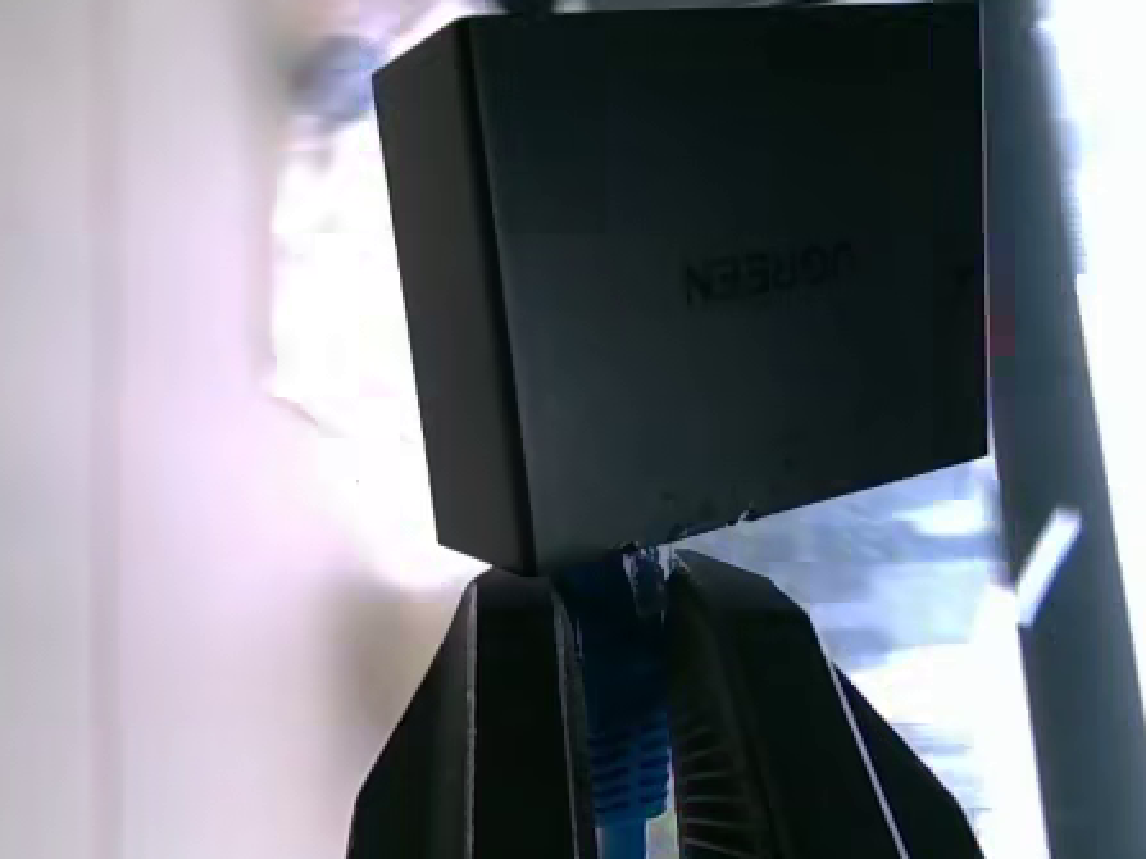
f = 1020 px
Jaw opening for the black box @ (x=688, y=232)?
I'd estimate 59 millimetres.
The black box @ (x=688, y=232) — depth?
I'd say 91 millimetres.
